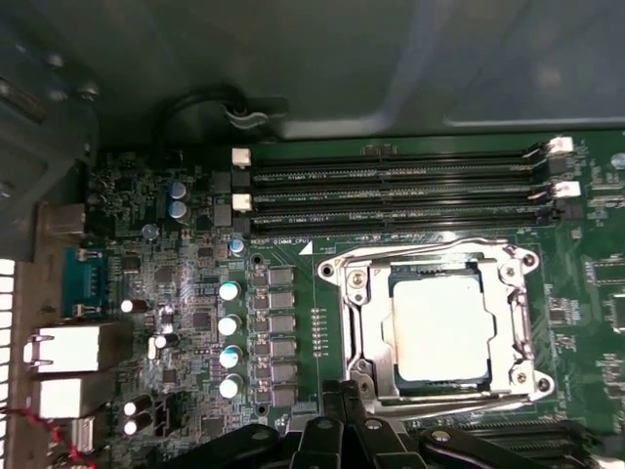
Report the depth value at the cpu cover at 429,261. (Unit: centimetres) Just the number. -> 17.6
Where along the depth axis is the spot at 145,228, counting from the camera (centimetres)? Just the number. -> 18.0
Compute the depth of the spot at 77,249 in camera coordinates. (Unit: centimetres) Just the number. -> 17.4
